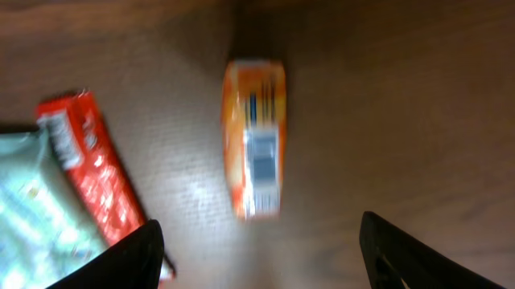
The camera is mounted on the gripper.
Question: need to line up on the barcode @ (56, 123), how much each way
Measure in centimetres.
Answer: Needs 11.9 centimetres to the left and 1.8 centimetres up to point at the barcode @ (56, 123).

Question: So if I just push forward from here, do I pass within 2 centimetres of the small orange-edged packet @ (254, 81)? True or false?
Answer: False

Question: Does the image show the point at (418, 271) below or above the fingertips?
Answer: The point at (418, 271) appears below the fingertips in the image.

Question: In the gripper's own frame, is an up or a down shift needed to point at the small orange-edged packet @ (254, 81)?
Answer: For pointing at the small orange-edged packet @ (254, 81), the required vertical shift in the gripper frame is up.

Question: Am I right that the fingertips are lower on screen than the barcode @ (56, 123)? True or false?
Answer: True.

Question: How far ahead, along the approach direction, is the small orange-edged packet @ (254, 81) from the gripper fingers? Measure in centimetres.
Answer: Close to 4.0 centimetres.

